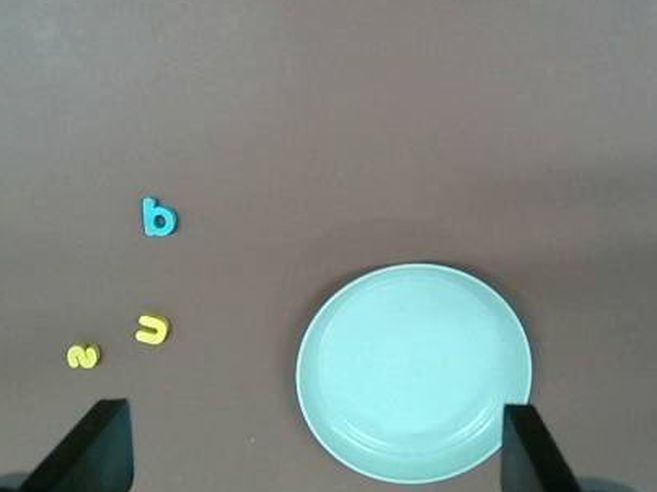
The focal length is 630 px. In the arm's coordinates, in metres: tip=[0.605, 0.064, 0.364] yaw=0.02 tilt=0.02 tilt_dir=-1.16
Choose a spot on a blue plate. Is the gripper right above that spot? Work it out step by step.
Blue plate: at (416, 352)
Spot straight below the gripper: (342, 200)
Error right in the image ≈ 0.060 m
Error up in the image ≈ -0.135 m
Image right, in the arm's axes = (cos(yaw), sin(yaw)) = (cos(0.02), sin(0.02)) = (1.000, 0.020)
Image up, in the arm's axes = (-sin(yaw), cos(yaw)) = (-0.020, 1.000)
Move = error right × image right + error up × image up = 0.060 × (1.000, 0.020) + (-0.135) × (-0.020, 1.000) = (0.063, -0.134) m
Goal = tip + move = (0.605, 0.064) + (0.063, -0.134) = (0.668, -0.070) m
Distance to move = √(0.063² + (-0.134)²) = 0.148 m
Lined up (within 0.02 m)? 0.148 ≥ 0.02, so no
